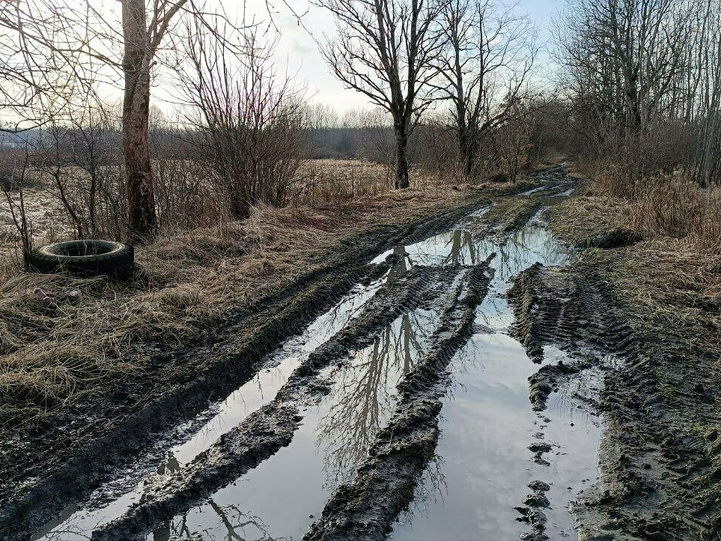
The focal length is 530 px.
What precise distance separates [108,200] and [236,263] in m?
2.76

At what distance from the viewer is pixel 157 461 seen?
122 inches

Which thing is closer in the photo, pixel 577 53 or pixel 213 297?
pixel 213 297

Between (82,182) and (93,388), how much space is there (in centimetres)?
607

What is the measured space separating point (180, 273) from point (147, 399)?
9.72 ft

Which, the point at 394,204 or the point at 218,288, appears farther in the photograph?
the point at 394,204

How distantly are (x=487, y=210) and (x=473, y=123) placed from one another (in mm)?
9334

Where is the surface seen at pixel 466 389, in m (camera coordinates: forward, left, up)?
(4.09, -0.81, -0.91)

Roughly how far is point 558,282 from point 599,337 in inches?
69.5

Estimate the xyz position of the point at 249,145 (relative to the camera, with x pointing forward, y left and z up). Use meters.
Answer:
(9.77, 2.07, 2.32)

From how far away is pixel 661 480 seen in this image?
2.96 meters

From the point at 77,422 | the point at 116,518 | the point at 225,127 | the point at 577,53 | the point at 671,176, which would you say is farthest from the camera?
the point at 577,53

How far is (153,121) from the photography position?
1004 cm

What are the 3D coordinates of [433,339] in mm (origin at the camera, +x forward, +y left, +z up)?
(4946, -674, -640)

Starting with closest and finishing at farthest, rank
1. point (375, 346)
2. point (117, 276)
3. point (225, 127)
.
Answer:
point (375, 346), point (117, 276), point (225, 127)

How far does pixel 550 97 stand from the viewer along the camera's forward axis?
110ft

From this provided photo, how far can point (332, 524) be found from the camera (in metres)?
2.63

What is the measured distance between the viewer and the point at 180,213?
8.92 meters

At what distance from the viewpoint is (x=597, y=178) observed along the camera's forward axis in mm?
17480

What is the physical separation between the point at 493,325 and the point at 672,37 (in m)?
21.6

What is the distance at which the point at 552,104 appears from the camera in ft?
103

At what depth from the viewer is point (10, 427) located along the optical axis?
3.25 m

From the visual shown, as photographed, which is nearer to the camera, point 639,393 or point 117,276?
point 639,393
